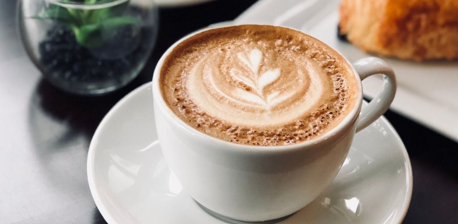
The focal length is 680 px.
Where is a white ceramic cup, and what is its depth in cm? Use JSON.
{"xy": [259, 165], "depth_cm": 30.1}
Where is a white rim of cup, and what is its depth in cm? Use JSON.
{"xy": [247, 147], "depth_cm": 29.7}
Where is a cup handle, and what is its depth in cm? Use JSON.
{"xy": [384, 93], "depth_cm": 35.5}
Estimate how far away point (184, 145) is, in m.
0.311
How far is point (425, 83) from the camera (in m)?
0.474
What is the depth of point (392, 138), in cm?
37.1
